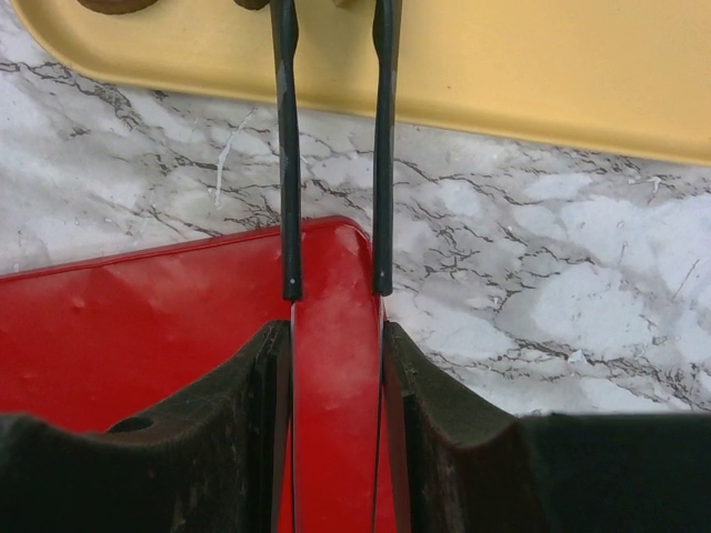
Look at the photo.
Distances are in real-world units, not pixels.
Distance from the spot at (360, 263) to the spot at (371, 479)? Use a full sentence.
The spot at (371, 479) and the spot at (360, 263) are 4.7 in apart.
Tell me how far it is between the spot at (291, 30) and the spot at (600, 234). Use a full sentence.
A straight line from the spot at (291, 30) to the spot at (600, 234) would be 6.5 in long.
Guess how far the spot at (480, 300) is from the lens. Tell me briefly.
The spot at (480, 300) sits 9.0 in from the camera.
Which is the more faraway one, the spot at (291, 30) or the spot at (360, 263)? Use a full sentence.
In terms of distance to the camera, between the spot at (291, 30) and the spot at (360, 263) the larger belongs to the spot at (360, 263).
The spot at (218, 430) vs the spot at (410, 319), which is nearer the lens? Use a full sentence.
The spot at (218, 430) and the spot at (410, 319) differ in depth, and the closer of them is the spot at (218, 430).
